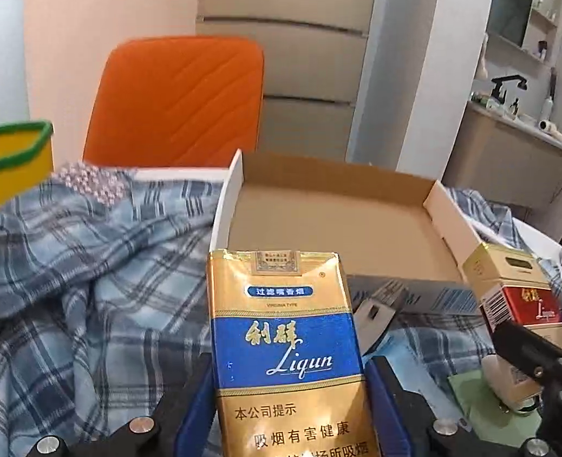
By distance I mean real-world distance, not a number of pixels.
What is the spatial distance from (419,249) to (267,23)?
2.754 feet

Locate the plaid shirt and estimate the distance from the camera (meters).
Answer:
(21, 294), 0.165 meters

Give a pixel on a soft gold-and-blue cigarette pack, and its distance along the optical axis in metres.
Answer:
(286, 343), 0.107 metres

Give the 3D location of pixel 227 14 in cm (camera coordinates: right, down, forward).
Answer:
(-15.5, -62.9, 81.8)

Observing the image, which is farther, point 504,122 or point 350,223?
point 504,122

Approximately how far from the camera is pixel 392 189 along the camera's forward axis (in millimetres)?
386

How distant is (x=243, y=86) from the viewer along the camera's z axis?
53.8 cm

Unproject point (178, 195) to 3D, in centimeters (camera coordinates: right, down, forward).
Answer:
(-11.2, -3.8, 35.6)

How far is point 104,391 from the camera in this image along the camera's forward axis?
16.4 cm

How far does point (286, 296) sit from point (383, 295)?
7.6 cm

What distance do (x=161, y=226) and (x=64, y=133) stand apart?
5.083 feet

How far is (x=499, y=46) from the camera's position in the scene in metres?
1.34

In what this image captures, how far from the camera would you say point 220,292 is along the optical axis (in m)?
0.11

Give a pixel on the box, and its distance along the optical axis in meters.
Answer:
(329, 217), 0.345 meters

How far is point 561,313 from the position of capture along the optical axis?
5.64 inches

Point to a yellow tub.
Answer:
[1, 172]

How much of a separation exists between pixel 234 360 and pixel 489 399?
0.643 ft

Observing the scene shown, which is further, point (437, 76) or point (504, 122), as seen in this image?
point (504, 122)

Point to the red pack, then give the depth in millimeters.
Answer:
[521, 299], 140 millimeters

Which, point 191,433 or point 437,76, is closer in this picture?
point 191,433

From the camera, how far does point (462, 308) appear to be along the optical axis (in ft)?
0.81

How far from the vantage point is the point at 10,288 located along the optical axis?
16.4 cm
